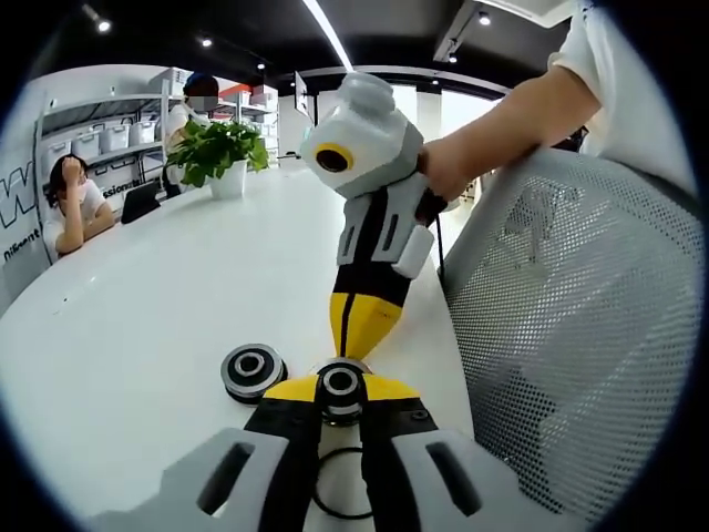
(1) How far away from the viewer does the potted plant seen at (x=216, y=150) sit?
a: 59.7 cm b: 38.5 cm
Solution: a
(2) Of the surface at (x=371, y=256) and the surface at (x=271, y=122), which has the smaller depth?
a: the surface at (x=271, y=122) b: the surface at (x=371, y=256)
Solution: b
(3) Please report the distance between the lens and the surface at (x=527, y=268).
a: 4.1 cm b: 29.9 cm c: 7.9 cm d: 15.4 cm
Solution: d
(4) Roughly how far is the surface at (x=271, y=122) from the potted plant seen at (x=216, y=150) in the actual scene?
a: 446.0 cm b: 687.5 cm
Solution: a
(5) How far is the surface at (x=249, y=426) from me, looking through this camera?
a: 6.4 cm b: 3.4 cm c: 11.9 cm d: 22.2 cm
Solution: a
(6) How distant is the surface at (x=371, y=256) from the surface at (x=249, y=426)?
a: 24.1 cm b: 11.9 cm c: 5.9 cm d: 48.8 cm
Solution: b
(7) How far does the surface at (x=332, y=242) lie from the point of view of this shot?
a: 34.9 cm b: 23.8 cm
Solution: a
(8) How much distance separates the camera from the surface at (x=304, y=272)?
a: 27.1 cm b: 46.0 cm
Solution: a
